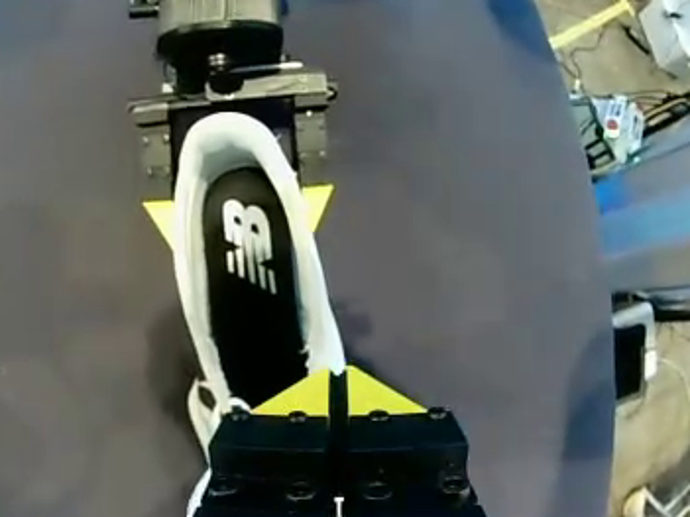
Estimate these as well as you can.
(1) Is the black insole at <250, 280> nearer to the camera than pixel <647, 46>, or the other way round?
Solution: black insole at <250, 280>
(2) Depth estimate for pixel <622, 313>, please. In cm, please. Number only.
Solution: 87.7
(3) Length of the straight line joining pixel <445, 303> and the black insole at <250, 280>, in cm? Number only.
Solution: 15.1
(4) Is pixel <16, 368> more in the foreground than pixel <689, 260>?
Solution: Yep
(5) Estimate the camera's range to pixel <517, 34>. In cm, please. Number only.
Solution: 36.2
